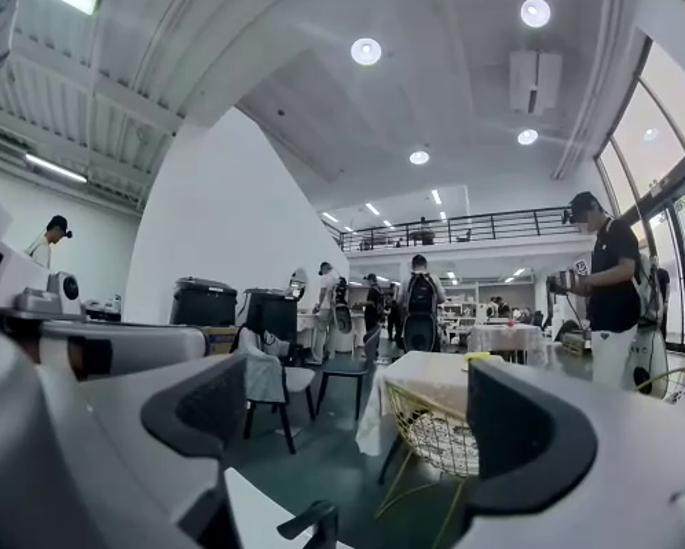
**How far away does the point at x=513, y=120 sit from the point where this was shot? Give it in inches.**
123.6

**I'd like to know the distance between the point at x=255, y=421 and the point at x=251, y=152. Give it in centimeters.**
319.2

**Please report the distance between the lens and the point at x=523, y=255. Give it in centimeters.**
393.8

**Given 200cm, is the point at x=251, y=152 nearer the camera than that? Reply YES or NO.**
NO

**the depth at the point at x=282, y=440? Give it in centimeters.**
116.0

